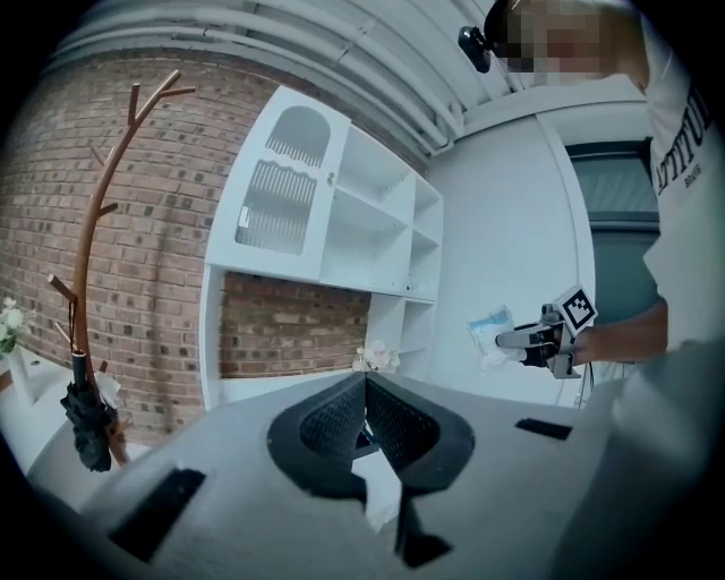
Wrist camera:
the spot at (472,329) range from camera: 12.1 in
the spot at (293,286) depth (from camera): 29.7 in
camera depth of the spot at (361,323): 39.4 in
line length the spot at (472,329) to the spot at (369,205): 21.2 in
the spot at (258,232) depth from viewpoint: 15.3 in
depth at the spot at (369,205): 24.0 in
